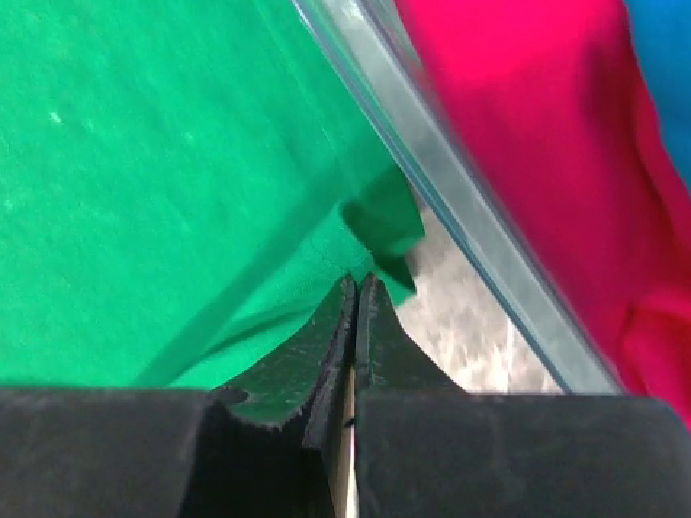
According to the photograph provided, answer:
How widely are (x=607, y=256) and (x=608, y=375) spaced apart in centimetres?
3.5

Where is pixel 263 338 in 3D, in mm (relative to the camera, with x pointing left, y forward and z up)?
(31, 221, -30)

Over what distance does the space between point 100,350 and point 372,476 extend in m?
0.21

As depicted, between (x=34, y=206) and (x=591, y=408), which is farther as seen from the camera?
(x=34, y=206)

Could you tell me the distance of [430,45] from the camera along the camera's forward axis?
0.438 feet

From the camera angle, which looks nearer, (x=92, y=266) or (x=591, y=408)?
(x=591, y=408)

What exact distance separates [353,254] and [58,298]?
4.25 inches

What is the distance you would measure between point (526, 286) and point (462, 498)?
0.383 feet

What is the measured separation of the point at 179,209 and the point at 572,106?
0.14m

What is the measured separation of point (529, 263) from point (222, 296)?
0.12 metres

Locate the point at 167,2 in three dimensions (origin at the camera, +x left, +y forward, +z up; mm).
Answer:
(58, 183, 83)

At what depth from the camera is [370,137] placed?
19.8 cm

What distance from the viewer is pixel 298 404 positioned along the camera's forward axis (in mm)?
72

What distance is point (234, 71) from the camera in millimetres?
190

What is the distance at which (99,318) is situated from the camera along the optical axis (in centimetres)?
21.6

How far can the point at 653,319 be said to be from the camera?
146 mm

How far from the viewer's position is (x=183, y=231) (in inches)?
8.15

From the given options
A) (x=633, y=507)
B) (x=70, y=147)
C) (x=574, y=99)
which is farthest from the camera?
(x=70, y=147)

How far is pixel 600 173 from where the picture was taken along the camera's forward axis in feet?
0.42

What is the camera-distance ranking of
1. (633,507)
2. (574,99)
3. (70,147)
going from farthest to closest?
(70,147)
(574,99)
(633,507)

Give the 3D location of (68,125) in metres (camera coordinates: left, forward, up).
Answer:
(0.093, 0.195, 0.045)

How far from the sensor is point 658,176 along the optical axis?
0.12 m
